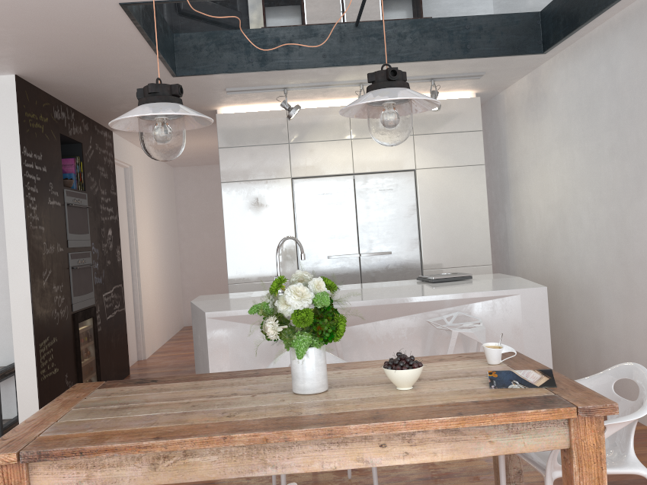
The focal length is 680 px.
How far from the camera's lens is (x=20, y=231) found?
4.47 meters

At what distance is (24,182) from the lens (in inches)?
177

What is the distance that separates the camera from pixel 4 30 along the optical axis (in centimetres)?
358

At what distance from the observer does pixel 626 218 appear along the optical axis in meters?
4.18

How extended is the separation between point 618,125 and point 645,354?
55.2 inches

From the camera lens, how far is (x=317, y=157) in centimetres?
608

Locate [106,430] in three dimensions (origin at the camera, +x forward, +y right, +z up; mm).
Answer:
(2121, -683, -591)

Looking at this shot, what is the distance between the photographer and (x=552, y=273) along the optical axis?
544 centimetres

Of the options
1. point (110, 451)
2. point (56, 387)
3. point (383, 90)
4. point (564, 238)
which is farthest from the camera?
point (564, 238)

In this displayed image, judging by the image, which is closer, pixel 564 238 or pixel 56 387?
pixel 56 387

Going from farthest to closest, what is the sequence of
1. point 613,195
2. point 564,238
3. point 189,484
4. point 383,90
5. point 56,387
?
point 564,238, point 56,387, point 613,195, point 189,484, point 383,90

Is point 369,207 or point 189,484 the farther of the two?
point 369,207

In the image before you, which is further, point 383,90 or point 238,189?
point 238,189

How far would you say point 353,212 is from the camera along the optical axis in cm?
611

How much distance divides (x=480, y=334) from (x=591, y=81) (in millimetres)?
1930

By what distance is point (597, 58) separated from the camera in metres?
4.40

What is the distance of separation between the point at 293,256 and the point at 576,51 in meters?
2.85

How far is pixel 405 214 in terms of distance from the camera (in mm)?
6138

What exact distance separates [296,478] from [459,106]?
3.80m

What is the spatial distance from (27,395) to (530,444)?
357 cm

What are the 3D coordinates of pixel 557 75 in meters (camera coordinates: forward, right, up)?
(5.04, 1.74, 1.24)

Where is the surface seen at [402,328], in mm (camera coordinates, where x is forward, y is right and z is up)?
(4265, 498, -541)

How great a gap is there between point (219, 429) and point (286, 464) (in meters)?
0.23
